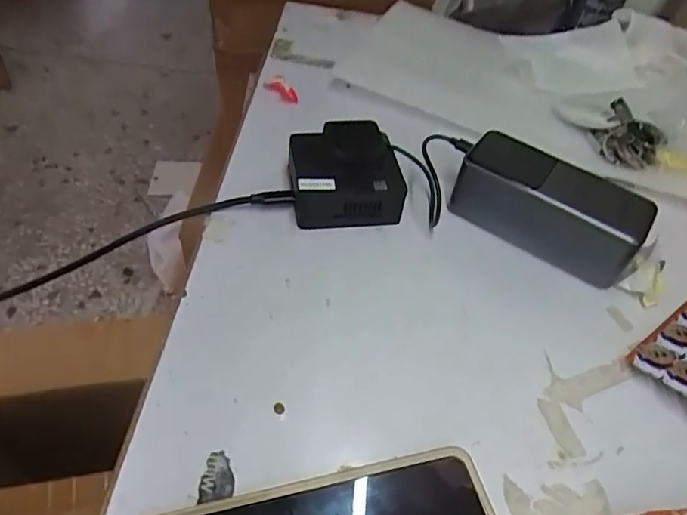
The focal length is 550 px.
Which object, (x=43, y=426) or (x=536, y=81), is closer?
(x=536, y=81)

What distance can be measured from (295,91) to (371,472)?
1.173 ft

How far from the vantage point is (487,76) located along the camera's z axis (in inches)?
23.20

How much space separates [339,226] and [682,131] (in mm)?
332

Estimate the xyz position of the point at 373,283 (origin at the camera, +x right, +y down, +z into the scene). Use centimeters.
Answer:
(2.1, 1.8, 37.8)

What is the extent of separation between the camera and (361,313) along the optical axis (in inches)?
14.36

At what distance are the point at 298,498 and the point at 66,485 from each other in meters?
0.462

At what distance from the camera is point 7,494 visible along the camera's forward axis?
0.599 m

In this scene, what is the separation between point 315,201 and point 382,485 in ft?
0.641

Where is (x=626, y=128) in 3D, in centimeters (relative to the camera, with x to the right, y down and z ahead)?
(24.8, -11.3, 48.5)

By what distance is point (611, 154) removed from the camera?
481mm

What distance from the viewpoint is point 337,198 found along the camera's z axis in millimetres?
390

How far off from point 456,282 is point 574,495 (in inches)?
5.81

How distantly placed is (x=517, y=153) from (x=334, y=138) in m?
0.136

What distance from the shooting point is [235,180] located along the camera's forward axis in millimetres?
599

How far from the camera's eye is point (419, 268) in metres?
0.387

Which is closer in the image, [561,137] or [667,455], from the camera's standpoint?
[667,455]

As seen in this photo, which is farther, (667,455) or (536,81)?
(536,81)

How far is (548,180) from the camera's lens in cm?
39.2

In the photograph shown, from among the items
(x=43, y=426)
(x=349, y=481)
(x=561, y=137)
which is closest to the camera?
(x=349, y=481)

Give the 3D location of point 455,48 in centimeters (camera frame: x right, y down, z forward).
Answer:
(13.0, -24.2, 64.3)

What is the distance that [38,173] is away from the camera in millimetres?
1692

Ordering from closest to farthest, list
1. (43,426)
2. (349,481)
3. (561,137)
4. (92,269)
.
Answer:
(349,481) → (561,137) → (43,426) → (92,269)
